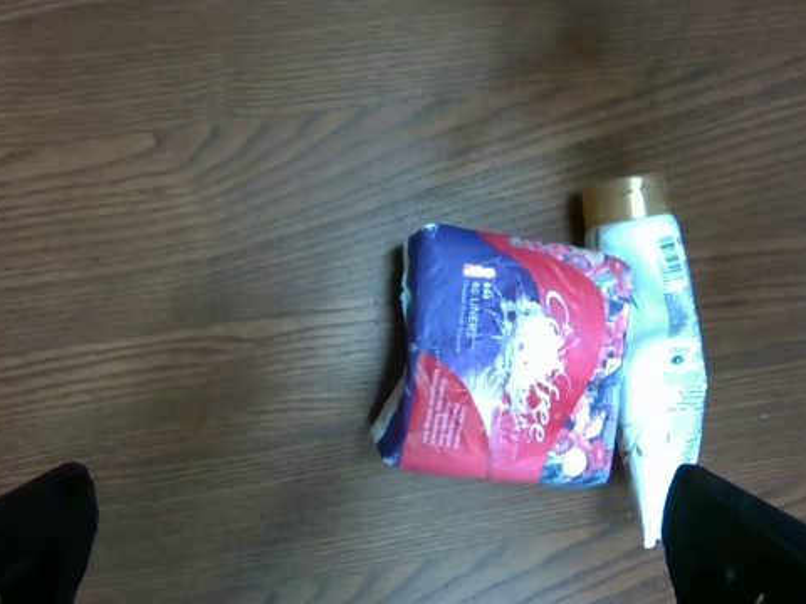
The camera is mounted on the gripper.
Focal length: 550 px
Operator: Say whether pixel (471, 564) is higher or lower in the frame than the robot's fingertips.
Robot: lower
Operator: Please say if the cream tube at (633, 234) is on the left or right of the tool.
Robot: right
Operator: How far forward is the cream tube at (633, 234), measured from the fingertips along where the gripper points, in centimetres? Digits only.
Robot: 23
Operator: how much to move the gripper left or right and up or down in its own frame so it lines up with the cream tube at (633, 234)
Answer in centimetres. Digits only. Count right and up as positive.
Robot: 15, -3
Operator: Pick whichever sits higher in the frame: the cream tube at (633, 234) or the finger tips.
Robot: the cream tube at (633, 234)
